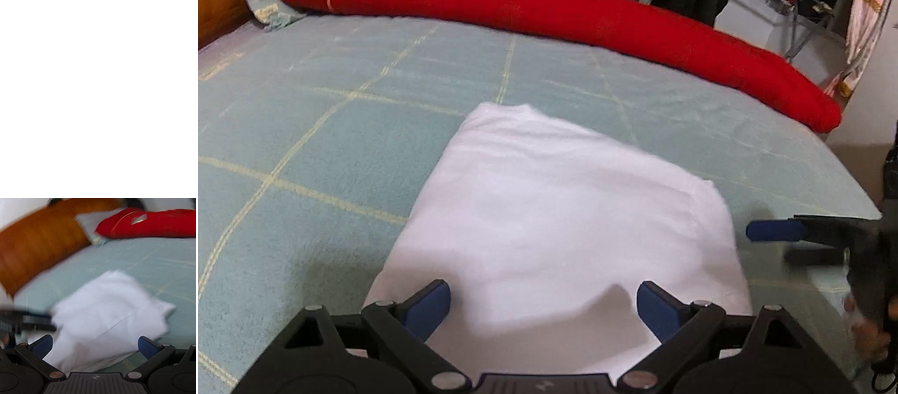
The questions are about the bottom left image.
which is deeper pixel (137, 231) or pixel (65, 203) Pixel (65, 203)
What's the additional depth of the wooden headboard @ (38, 242) compared with pixel (128, 275)? Roughly 60.0 cm
Please compute the straight-line distance between the wooden headboard @ (38, 242) and pixel (117, 284). Roughly 94.4 cm
How much depth separates pixel (117, 284) from pixel (10, 297)? Roughly 60.9 cm
Please report the distance between the lens and pixel (73, 353). Roughly 18.0 cm
Measure the straight-line distance from pixel (73, 353) to pixel (10, 297). Roughly 96.8 cm
What's the depth to pixel (51, 265)? Roughly 103.6 cm
